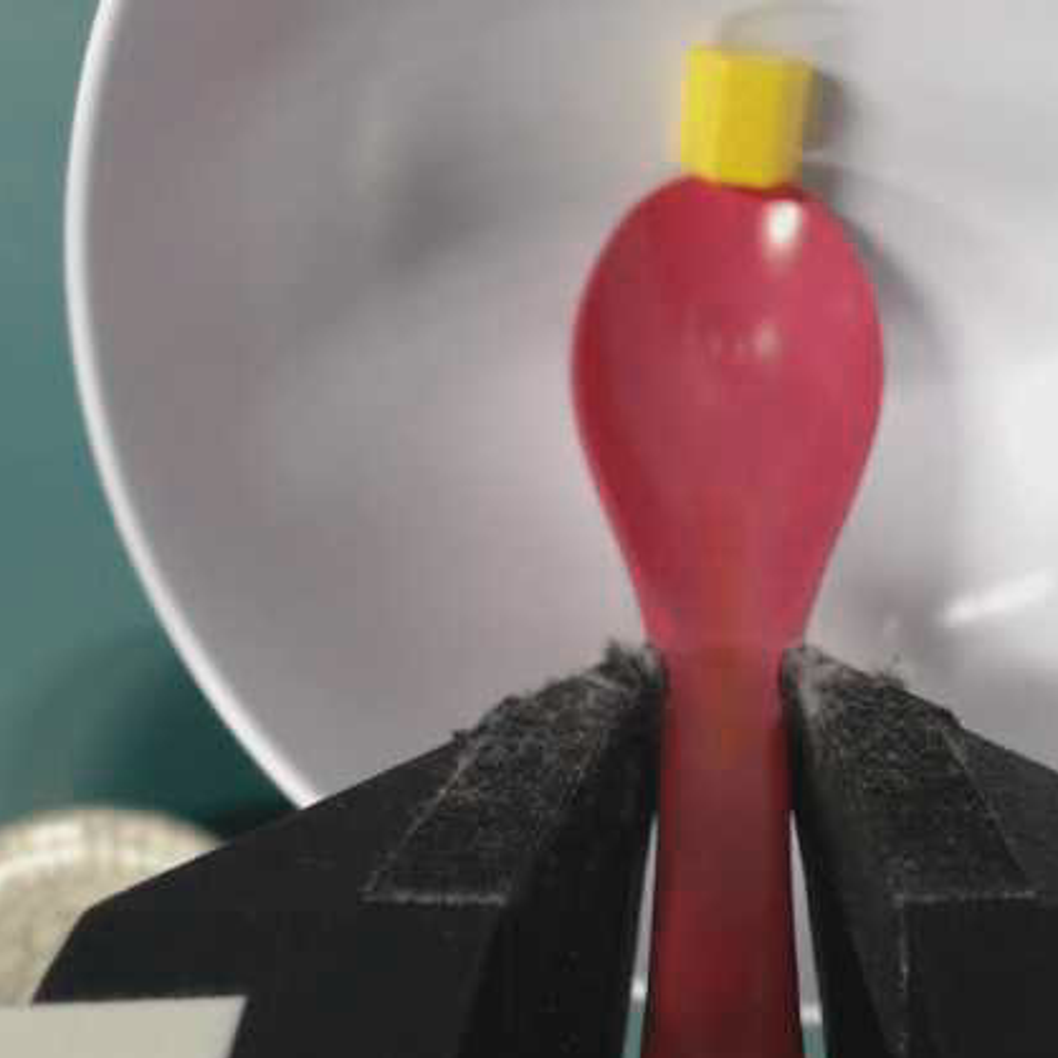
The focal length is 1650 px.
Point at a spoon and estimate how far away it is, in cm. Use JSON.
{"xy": [725, 378], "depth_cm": 18.6}
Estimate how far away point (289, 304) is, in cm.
18.9
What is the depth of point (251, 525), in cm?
18.4
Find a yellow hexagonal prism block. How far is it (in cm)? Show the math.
Pixel: (745, 115)
Edge pixels: (729, 182), (756, 51)
Apparent size = sqrt((756 - 729)**2 + (182 - 51)**2) = 134 px
Real size ~ 1.5 cm
Depth = focal length * real size / apparent size = 1650 * 1.5 / 134 = 18.5 cm
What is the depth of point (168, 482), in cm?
17.5
